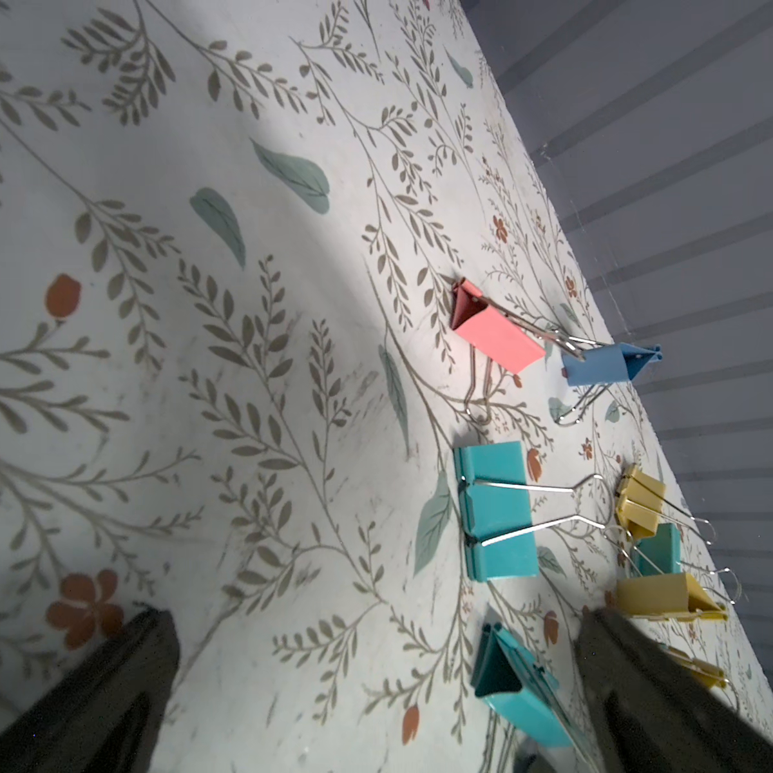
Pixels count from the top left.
Prompt: To aim straight at the teal clip at (x=515, y=682), how far up or down in the tool frame should the gripper travel?
a) 80 millimetres down b) 80 millimetres up
Response: a

Prompt: What is the projected distance from the fingertips to the teal clip at (x=515, y=682) along the approach direction?
a) 18 millimetres b) 37 millimetres
Response: b

Prompt: Must the jaws be moved left so they line up with the teal clip at (x=515, y=682)?
a) Yes b) No
Response: b

